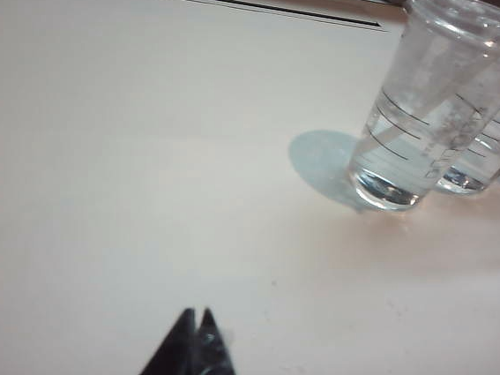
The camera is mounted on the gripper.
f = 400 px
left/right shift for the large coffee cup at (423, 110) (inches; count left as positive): -5
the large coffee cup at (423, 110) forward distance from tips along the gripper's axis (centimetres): 16
